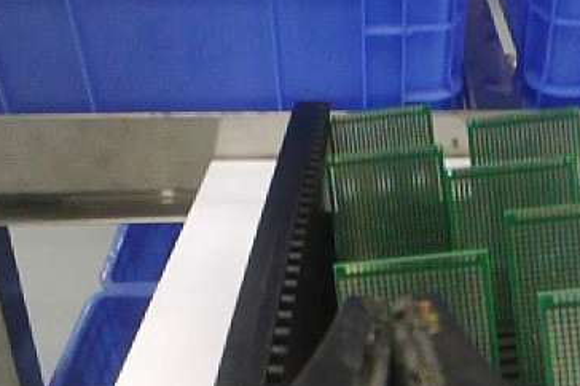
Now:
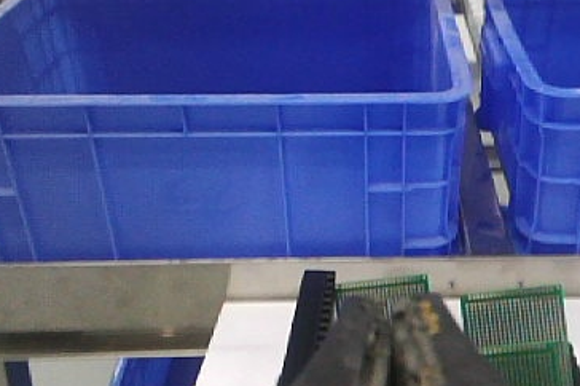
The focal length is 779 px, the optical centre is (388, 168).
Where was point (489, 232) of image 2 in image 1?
[496, 87]
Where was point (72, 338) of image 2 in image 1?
[51, 202]
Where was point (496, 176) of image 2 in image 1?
[502, 37]
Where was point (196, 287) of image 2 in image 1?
[182, 145]
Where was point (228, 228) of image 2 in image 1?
[214, 78]
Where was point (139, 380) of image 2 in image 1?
[131, 273]
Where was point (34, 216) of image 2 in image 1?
[2, 61]
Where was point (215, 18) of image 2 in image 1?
out of view
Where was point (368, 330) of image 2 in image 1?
on the gripper
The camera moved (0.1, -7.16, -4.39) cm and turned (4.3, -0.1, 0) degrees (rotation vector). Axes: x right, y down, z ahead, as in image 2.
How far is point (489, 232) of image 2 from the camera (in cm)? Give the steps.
In image 1: (496, 87)
Lens distortion: small
Without the rotation = (496, 87) rotated by (-4.3, 0.1, 0) degrees = (497, 146)
Shift in y = 146 - 232 = -86 px
Pixels from centre = 146 - 168 = -22 px
Depth = (focal length × move down - pixels from centre × move ahead) / shift = (779 × (-7.16) - (-22) × (-4.39)) / (-86) = (-5577.64 - 96.58) / (-86) = -5674.22 / (-86) = 66.0 cm
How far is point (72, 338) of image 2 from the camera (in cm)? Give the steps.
In image 1: (51, 202)
Lens distortion: small
Without the rotation = (51, 202) rotated by (-4.3, 0.1, 0) degrees = (51, 261)
Shift in y = 261 - 338 = -77 px
Pixels from centre = 261 - 168 = 93 px
Depth = (focal length × move down - pixels from centre × move ahead) / shift = (779 × (-7.16) - 93 × (-4.39)) / (-77) = (-5577.64 - (-408.27)) / (-77) = -5169.37 / (-77) = 67.1 cm
